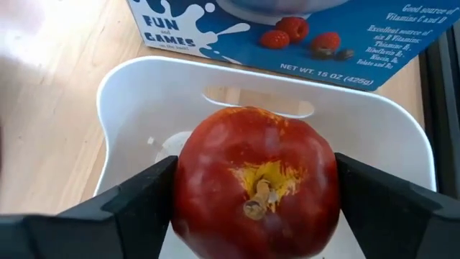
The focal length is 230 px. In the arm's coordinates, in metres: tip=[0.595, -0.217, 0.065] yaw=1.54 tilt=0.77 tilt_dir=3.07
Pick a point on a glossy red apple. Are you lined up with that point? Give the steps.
Glossy red apple: at (255, 176)
Where the gripper would land if lowered straight down: (251, 167)
Error right in the picture ~ -0.004 m
Error up in the picture ~ -0.011 m
Picture right, in the arm's axes = (cos(yaw), sin(yaw)) = (cos(1.54), sin(1.54)) = (0.031, 1.000)
Picture up, in the arm's axes = (-sin(yaw), cos(yaw)) = (-1.000, 0.031)
Move = error right * picture right + error up * picture up = -0.004 * (0.031, 1.000) + (-0.011) * (-1.000, 0.031) = (0.011, -0.004) m
Target = tip + move = (0.595, -0.217) + (0.011, -0.004) = (0.606, -0.221) m
Distance to move = sqrt(0.011**2 + (-0.004)**2) = 0.012 m
Lined up (within 0.02 m)? 0.012 < 0.02, so yes
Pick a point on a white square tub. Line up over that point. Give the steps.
White square tub: at (126, 93)
Where the gripper would land if lowered straight down: (251, 167)
Error right in the picture ~ -0.059 m
Error up in the picture ~ 0.030 m
Picture right, in the arm's axes = (cos(yaw), sin(yaw)) = (cos(1.54), sin(1.54)) = (0.031, 1.000)
Picture up, in the arm's axes = (-sin(yaw), cos(yaw)) = (-1.000, 0.031)
Move = error right * picture right + error up * picture up = -0.059 * (0.031, 1.000) + 0.030 * (-1.000, 0.031) = (-0.032, -0.058) m
Target = tip + move = (0.595, -0.217) + (-0.032, -0.058) = (0.563, -0.275) m
Distance to move = sqrt((-0.032)**2 + (-0.058)**2) = 0.066 m
Lined up before moving (within 0.02 m)? 0.066 >= 0.02, so no
